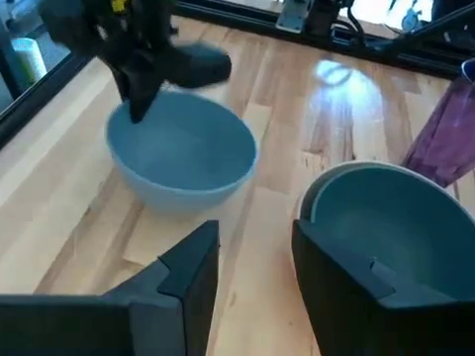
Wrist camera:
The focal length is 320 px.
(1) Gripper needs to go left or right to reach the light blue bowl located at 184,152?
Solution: left
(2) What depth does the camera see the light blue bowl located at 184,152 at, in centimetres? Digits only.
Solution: 35.8
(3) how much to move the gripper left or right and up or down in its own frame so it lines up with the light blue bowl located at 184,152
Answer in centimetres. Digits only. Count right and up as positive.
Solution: (-5.7, -3.7)
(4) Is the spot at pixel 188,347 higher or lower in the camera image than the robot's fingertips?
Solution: lower
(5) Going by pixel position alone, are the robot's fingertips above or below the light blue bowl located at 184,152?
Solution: below
